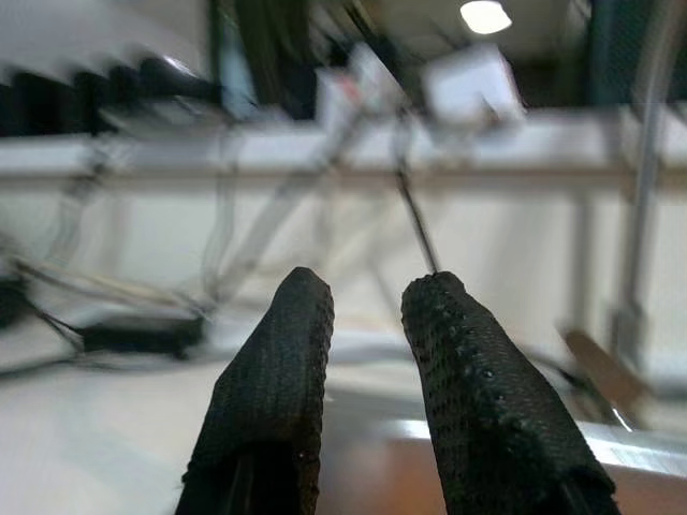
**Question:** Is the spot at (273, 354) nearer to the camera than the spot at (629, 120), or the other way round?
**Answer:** The spot at (273, 354)

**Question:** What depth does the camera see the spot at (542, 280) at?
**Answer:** 15.9 inches

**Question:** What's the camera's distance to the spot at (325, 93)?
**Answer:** 18.6 inches

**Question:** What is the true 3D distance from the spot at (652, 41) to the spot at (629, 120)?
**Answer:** 2.4 inches

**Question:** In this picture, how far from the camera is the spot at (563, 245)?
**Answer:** 15.5 inches

